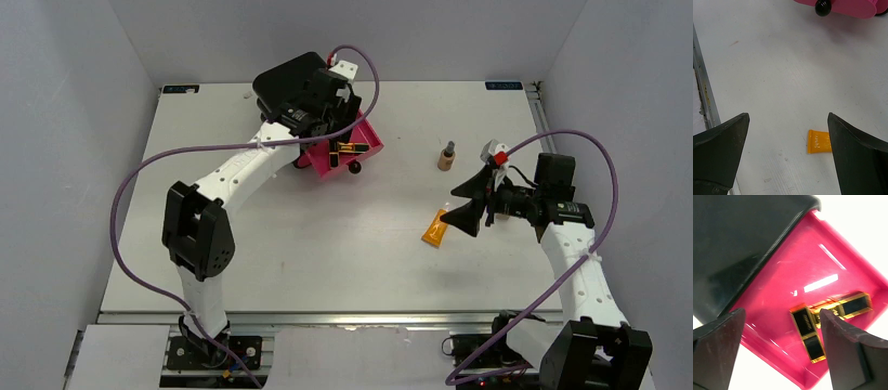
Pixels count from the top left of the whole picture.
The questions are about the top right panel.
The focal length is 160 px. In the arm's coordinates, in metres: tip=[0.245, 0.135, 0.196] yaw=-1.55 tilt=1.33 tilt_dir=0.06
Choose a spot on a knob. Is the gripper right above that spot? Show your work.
Knob: pixel (822, 7)
Where the gripper would land: (806, 146)
Gap right in the picture ≈ 0.047 m
Gap up in the picture ≈ 0.221 m
Picture right, in the arm's axes = (cos(yaw), sin(yaw)) = (cos(-1.55), sin(-1.55)) = (0.021, -1.000)
Picture up, in the arm's axes = (-sin(yaw), cos(yaw)) = (1.000, 0.021)
Move = gap right · picture right + gap up · picture up = 0.047 · (0.021, -1.000) + 0.221 · (1.000, 0.021) = (0.222, -0.042) m
New position = tip + move = (0.245, 0.135) + (0.222, -0.042) = (0.467, 0.093) m
Length of the move = √(0.222² + (-0.042)²) = 0.226 m
Lined up (within 0.02 m)? 0.226 ≥ 0.02, so no
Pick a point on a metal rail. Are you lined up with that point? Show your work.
Metal rail: pixel (697, 73)
Where the gripper would land: (806, 146)
Gap right in the picture ≈ -0.312 m
Gap up in the picture ≈ 0.213 m
Picture right, in the arm's axes = (cos(yaw), sin(yaw)) = (cos(-1.55), sin(-1.55)) = (0.021, -1.000)
Picture up, in the arm's axes = (-sin(yaw), cos(yaw)) = (1.000, 0.021)
Move = gap right · picture right + gap up · picture up = -0.312 · (0.021, -1.000) + 0.213 · (1.000, 0.021) = (0.206, 0.316) m
New position = tip + move = (0.245, 0.135) + (0.206, 0.316) = (0.451, 0.451) m
Length of the move = √(0.206² + 0.316²) = 0.377 m
Lined up (within 0.02 m)? 0.377 ≥ 0.02, so no
